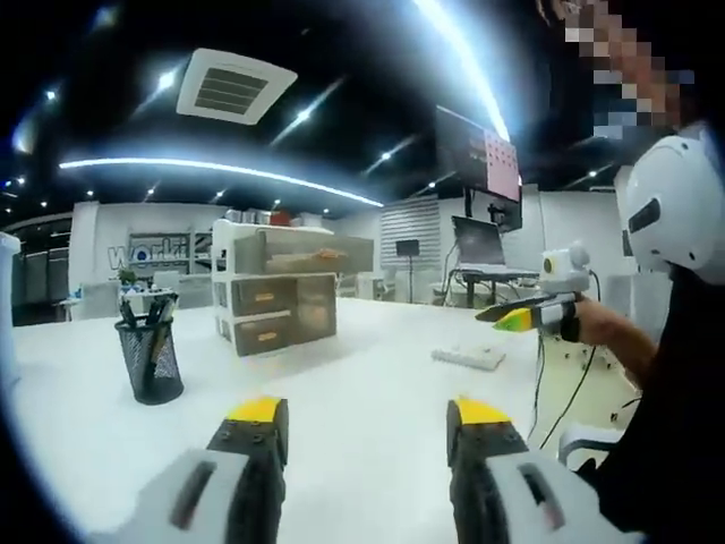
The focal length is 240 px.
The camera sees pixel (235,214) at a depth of 4.511 m.
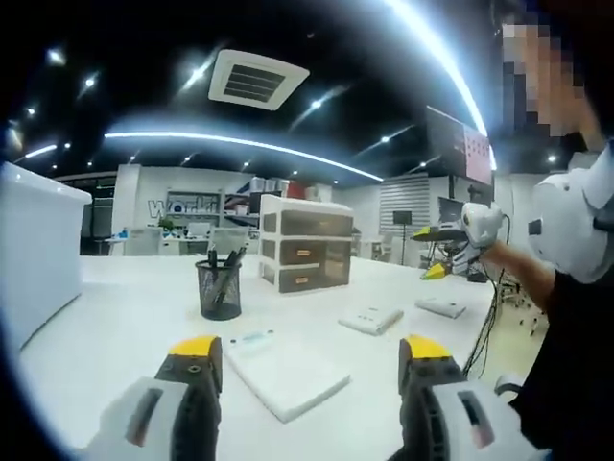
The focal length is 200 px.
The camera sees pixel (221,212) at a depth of 4.706 m.
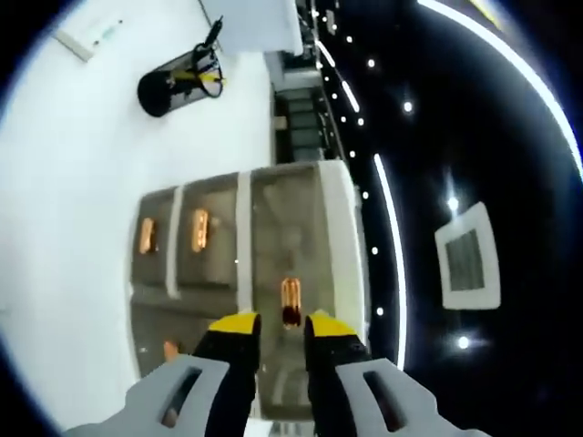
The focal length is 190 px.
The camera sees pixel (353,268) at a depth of 0.129 m.
